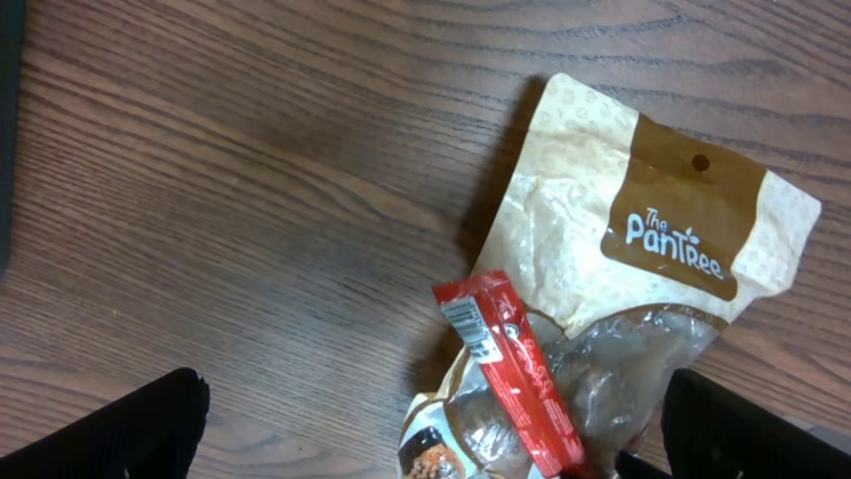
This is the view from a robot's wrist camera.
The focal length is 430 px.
| L/R of the brown header w.r.t. gripper | Right. |
| lateral correction for the beige snack pouch | Right. |
| the red stick pack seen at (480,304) horizontal side vs hand | Right. |
| remaining stroke from the fingertips to the red stick pack | 0.08 metres. |
